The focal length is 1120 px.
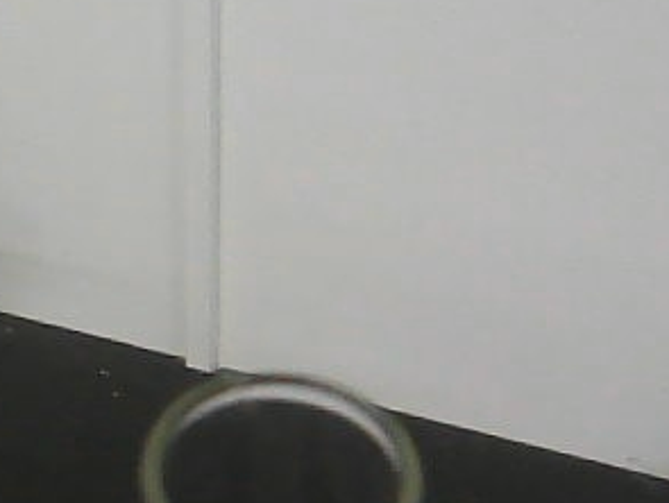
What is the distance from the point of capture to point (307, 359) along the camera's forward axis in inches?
36.61

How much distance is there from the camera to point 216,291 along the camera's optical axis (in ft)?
3.09

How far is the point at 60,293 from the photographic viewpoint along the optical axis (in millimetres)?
1013

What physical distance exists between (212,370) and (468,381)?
223 mm

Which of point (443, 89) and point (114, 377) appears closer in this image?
point (443, 89)

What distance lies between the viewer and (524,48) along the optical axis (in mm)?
778

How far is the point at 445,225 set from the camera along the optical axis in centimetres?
84.4

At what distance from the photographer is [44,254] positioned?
39.55 inches

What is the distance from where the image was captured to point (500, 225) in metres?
0.83

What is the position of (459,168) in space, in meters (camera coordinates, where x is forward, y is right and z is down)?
(0.825, 0.090, -0.060)

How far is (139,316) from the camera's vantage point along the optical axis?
984 millimetres

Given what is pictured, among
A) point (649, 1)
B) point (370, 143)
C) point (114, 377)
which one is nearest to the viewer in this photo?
point (649, 1)

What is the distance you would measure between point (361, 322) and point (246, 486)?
0.80 m

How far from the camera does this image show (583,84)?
0.77 metres

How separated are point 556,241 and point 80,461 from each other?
15.03 inches

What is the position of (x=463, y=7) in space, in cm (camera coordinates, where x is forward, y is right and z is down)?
(78.6, 8.8, -16.7)

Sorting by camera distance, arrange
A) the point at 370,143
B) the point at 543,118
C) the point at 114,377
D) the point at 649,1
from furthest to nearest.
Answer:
the point at 114,377, the point at 370,143, the point at 543,118, the point at 649,1

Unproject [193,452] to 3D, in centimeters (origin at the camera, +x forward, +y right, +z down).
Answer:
(9.7, -1.2, 1.8)

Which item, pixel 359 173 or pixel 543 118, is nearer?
pixel 543 118

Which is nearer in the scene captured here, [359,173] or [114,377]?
[359,173]

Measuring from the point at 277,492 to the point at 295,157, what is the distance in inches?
30.74

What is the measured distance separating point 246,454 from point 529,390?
78.4 centimetres

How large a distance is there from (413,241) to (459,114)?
0.10m
